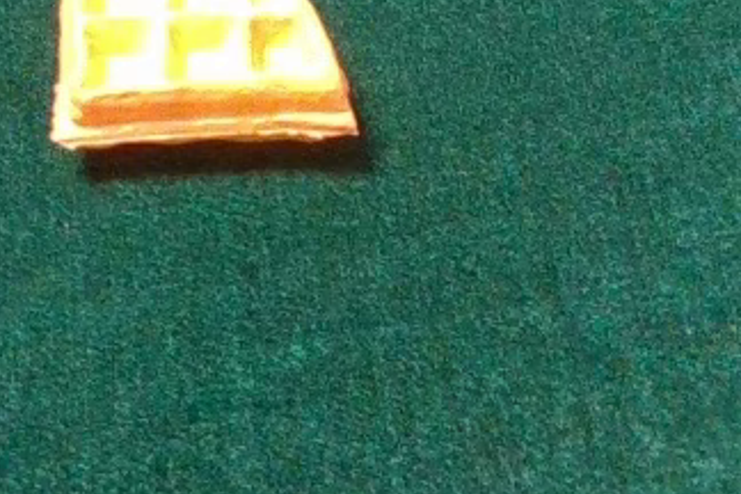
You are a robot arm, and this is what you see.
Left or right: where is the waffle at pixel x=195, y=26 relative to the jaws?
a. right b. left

b

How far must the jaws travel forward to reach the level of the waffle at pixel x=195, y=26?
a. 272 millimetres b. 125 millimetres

a

